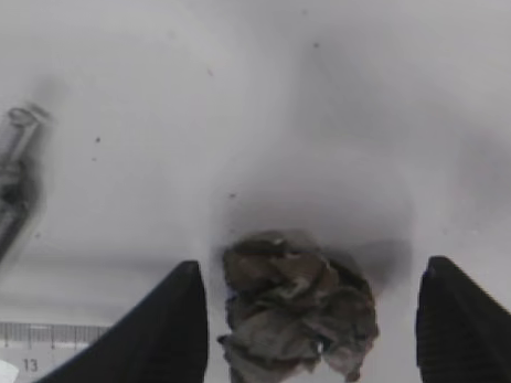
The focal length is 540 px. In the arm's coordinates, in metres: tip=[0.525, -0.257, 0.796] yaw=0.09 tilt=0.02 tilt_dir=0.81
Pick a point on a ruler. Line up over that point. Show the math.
Ruler: at (4, 355)
Where the gripper would land: (309, 275)
Error right in the picture: about -0.070 m
Error up in the picture: about -0.020 m
Picture right, in the arm's axes = (cos(yaw), sin(yaw)) = (cos(0.09), sin(0.09)) = (0.996, 0.090)
Picture up, in the arm's axes = (-sin(yaw), cos(yaw)) = (-0.090, 0.996)
Move = error right * picture right + error up * picture up = -0.070 * (0.996, 0.090) + (-0.020) * (-0.090, 0.996) = (-0.068, -0.026) m
New position = tip + move = (0.525, -0.257) + (-0.068, -0.026) = (0.457, -0.283) m
Distance to move = sqrt((-0.068)^2 + (-0.026)^2) = 0.073 m
Lined up before the move (within 0.02 m)? 0.073 >= 0.02, so no
